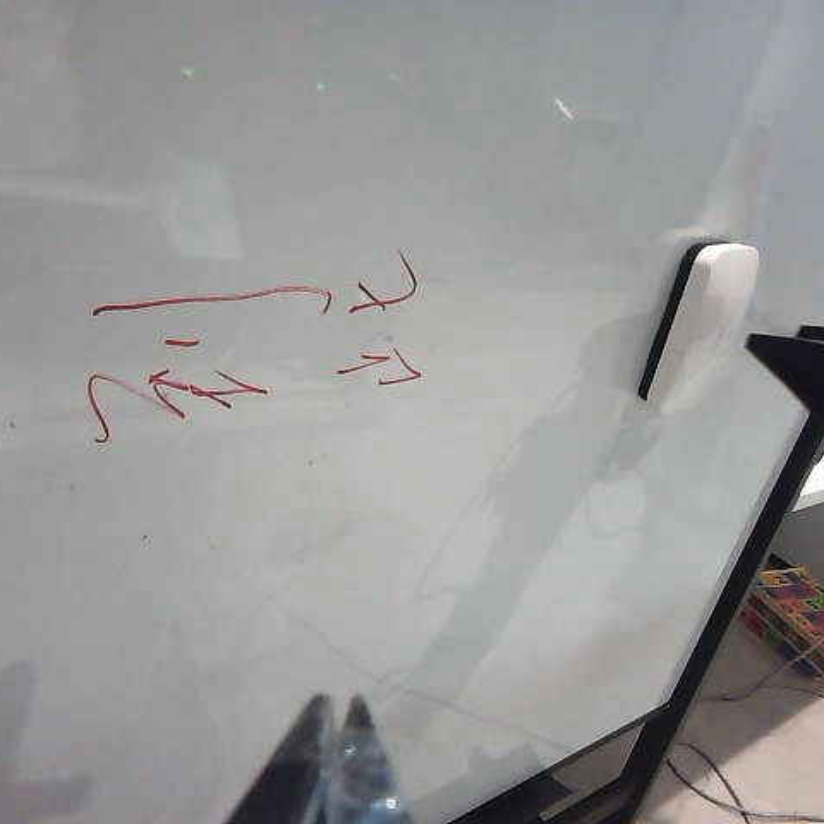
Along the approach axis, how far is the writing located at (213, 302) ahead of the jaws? Something like 0.262 meters.
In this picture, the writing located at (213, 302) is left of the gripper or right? Easy: left.
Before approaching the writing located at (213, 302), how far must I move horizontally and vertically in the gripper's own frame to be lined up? Go 0.083 meters left and 0.046 meters down.
